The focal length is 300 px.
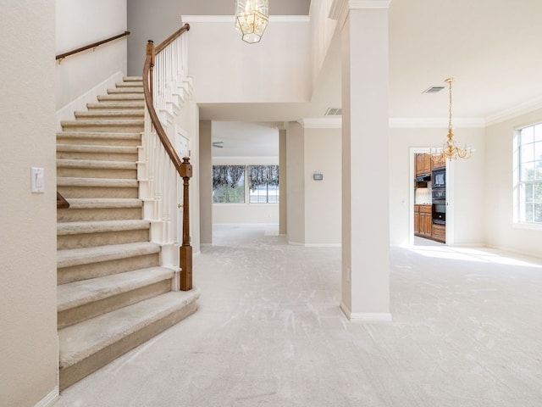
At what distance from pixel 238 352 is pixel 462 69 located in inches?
173

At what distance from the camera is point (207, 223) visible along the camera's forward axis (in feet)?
21.5

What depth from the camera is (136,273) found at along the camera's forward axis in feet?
8.14

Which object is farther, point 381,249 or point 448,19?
point 448,19

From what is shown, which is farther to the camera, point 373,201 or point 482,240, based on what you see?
point 482,240

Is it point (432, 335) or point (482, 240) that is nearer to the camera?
point (432, 335)

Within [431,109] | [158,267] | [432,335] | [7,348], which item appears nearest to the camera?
[7,348]

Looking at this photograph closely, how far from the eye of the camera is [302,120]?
6.43 meters

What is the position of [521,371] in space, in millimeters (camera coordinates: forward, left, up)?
(1769, -1465, -984)

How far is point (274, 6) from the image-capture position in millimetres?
6645

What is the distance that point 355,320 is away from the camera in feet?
8.03

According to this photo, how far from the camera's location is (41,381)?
4.64ft

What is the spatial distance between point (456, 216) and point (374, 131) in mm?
5220

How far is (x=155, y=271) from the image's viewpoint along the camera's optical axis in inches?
101

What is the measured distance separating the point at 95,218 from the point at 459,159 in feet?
22.5

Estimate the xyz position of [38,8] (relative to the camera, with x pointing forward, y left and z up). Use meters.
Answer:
(1.38, 1.06, 0.89)

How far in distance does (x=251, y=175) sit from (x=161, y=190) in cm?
1012

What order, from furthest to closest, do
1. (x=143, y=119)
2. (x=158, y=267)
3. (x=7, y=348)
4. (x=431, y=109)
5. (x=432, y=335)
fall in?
(x=431, y=109) → (x=143, y=119) → (x=158, y=267) → (x=432, y=335) → (x=7, y=348)

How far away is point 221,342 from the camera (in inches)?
83.1

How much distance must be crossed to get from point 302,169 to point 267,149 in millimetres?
5376

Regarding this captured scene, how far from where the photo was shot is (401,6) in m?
2.68

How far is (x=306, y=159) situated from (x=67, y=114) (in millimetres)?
4280

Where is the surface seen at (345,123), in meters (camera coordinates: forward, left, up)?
(2.56, -0.64, 0.68)
